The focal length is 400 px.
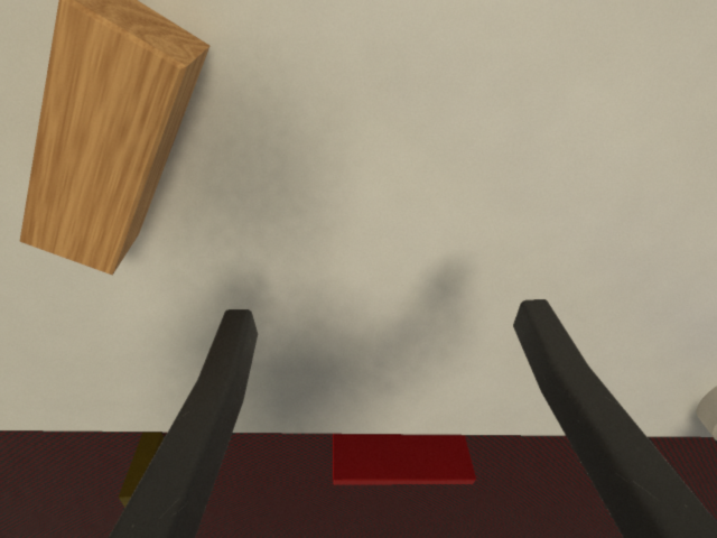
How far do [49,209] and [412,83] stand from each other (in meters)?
0.13

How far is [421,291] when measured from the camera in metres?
0.21

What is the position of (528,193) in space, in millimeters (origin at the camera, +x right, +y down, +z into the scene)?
(74, -33, 175)

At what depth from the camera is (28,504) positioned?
78.73 inches

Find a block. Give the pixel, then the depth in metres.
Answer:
(106,127), 0.118 metres

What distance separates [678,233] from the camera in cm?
19.4

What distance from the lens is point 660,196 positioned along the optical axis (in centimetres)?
18.0

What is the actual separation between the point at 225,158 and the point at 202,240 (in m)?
0.04

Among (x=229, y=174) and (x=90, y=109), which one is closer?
(x=90, y=109)

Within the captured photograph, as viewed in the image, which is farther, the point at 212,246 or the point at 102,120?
the point at 212,246

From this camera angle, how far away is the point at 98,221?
0.453ft

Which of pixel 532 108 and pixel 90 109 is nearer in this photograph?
pixel 90 109

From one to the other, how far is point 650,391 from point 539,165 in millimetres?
219

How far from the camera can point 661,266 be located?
207mm

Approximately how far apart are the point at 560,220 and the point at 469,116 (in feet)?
0.23

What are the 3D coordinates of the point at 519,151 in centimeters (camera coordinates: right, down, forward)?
(6.5, -4.7, 16.2)

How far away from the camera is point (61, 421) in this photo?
0.881 ft

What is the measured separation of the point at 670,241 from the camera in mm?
197
